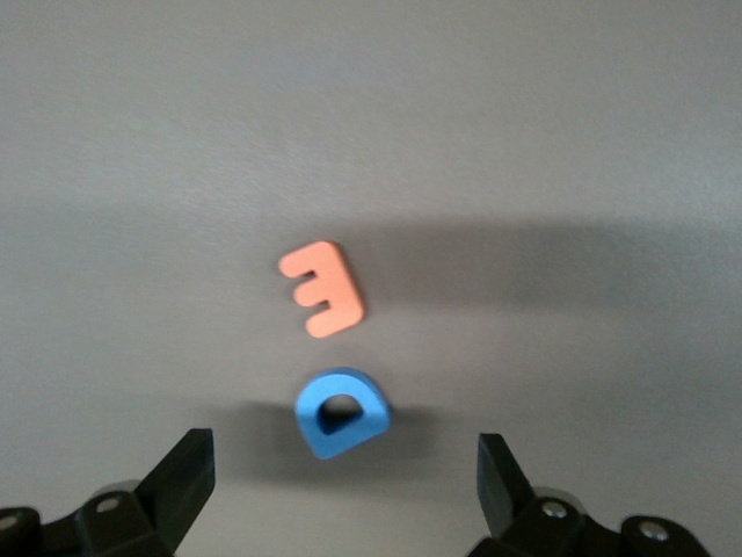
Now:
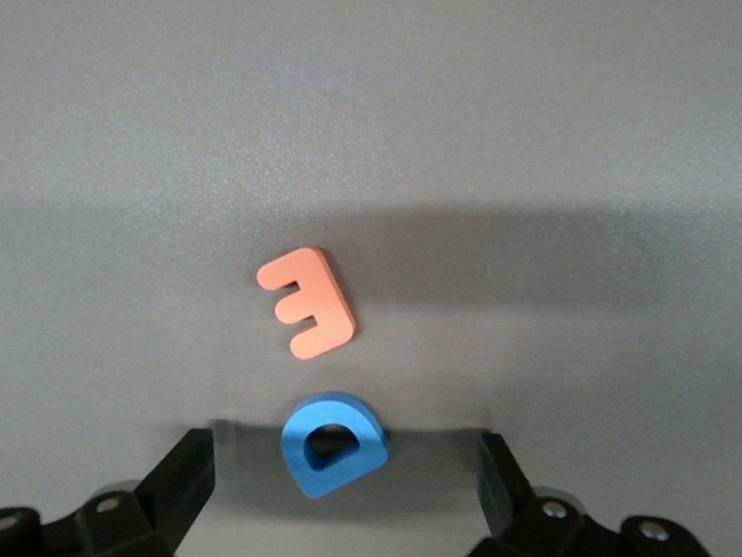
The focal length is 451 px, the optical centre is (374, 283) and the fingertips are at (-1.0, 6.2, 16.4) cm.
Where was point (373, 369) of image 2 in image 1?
[379, 349]
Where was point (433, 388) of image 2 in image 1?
[433, 369]
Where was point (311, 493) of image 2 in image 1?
[321, 455]
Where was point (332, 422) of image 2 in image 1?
[341, 392]
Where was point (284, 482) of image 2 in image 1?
[297, 444]
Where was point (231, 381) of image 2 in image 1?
[253, 356]
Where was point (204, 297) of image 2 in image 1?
[232, 283]
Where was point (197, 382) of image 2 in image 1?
[223, 357]
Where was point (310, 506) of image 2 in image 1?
[320, 467]
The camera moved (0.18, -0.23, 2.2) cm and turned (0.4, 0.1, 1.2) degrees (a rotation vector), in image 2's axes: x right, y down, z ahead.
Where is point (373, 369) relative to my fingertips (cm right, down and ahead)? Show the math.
In image 1: (379, 349)
Lens distortion: small
Corrected for the turn = (379, 349) rotated by (-0.4, -0.1, -1.2) degrees = (380, 352)
Disparity in y = 352 - 369 = -17 px
Pixels from centre = 352 - 283 = 69 px
Depth = (focal length × move down - pixels from centre × move ahead) / disparity = (451 × (-0.23) - 69 × 2.2) / (-17) = (-103.73 - 151.8) / (-17) = -255.53 / (-17) = 15.0 cm
Right of the camera = (x - centre x) × depth / focal length = (373 - 374) × 15.0 / 451 = 0.0 cm
Down from the camera = (y - centre y) × depth / focal length = (369 - 283) × 15.0 / 451 = 2.9 cm
From the fingertips = (right, down, depth) - fingertips = (0.0, 2.9, 15.0) - (-1.0, 6.2, 16.4) = (1.0, -3.3, -1.4) cm
Between the fingers? no
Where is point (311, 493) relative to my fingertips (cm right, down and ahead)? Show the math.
In image 1: (321, 455)
Lens distortion: small
Corrected for the turn = (321, 455) rotated by (-0.4, -0.1, -1.2) degrees = (324, 460)
Disparity in y = 460 - 493 = -33 px
Pixels from centre = 460 - 283 = 177 px
Depth = (focal length × move down - pixels from centre × move ahead) / disparity = (451 × (-0.23) - 177 × 2.2) / (-33) = (-103.73 - 389.4) / (-33) = -493.13 / (-33) = 14.9 cm
Right of the camera = (x - centre x) × depth / focal length = (311 - 374) × 14.9 / 451 = -2.1 cm
Down from the camera = (y - centre y) × depth / focal length = (493 - 283) × 14.9 / 451 = 6.9 cm
From the fingertips = (right, down, depth) - fingertips = (-2.1, 6.9, 14.9) - (-1.0, 6.2, 16.4) = (-1.1, 0.7, -1.5) cm
Between the fingers? yes
